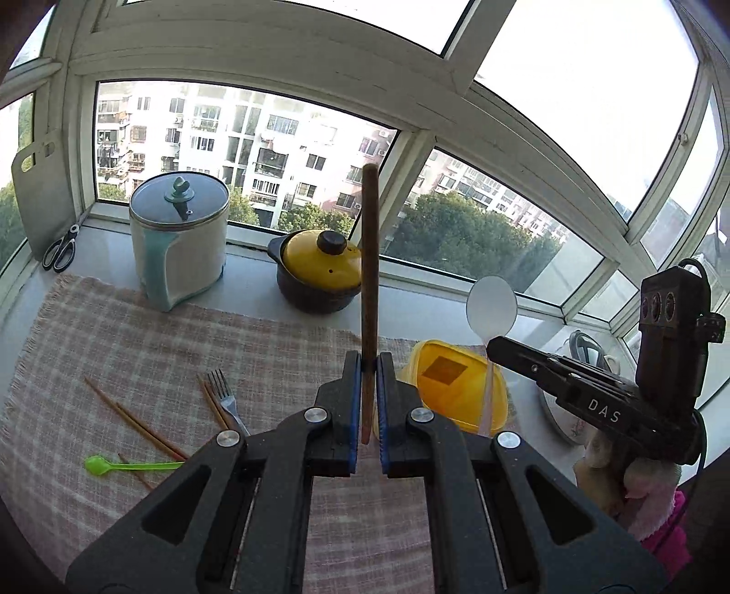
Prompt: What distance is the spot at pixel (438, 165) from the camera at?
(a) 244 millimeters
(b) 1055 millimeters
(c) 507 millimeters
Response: c

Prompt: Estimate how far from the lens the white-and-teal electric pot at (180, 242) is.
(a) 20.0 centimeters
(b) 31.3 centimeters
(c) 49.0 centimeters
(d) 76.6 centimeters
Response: b

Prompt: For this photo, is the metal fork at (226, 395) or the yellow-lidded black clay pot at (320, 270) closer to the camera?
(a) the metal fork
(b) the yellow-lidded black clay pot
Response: a

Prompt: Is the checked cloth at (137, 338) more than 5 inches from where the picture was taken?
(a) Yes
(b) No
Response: a

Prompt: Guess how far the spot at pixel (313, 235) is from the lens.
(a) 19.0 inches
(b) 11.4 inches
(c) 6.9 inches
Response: a

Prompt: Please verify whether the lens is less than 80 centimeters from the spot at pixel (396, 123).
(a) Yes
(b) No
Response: a

